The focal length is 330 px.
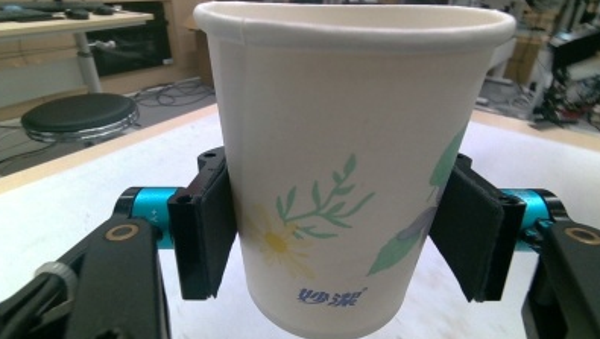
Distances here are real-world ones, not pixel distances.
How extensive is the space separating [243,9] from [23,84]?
183.6 cm

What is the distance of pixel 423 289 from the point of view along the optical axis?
21.5 centimetres

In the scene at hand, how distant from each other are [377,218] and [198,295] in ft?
0.158

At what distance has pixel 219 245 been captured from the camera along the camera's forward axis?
0.280 ft

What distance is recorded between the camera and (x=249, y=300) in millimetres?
205

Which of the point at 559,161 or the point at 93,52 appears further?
the point at 93,52

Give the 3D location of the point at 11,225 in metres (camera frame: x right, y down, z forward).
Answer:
(-0.225, 0.044, 0.256)

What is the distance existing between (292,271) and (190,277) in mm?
25

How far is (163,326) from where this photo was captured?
49mm

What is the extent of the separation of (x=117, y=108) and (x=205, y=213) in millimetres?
1135

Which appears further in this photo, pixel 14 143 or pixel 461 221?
pixel 14 143

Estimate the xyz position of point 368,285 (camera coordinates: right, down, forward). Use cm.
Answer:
(1.7, 2.9, 8.4)

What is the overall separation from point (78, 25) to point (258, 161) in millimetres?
1450

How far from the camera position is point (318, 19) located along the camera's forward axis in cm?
9.5

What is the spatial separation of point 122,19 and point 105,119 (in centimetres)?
57.4

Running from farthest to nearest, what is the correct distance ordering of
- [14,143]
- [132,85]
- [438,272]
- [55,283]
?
[132,85] > [14,143] > [438,272] > [55,283]

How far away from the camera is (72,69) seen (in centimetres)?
158.3

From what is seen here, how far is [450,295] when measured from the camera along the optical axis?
21.2cm

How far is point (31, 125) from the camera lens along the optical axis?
36.92 inches

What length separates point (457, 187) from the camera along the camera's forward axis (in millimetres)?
86

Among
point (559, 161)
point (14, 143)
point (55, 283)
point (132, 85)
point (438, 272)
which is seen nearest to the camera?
point (55, 283)

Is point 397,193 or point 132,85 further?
point 132,85

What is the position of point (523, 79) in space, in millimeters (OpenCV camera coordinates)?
(1966, -789, 2868)
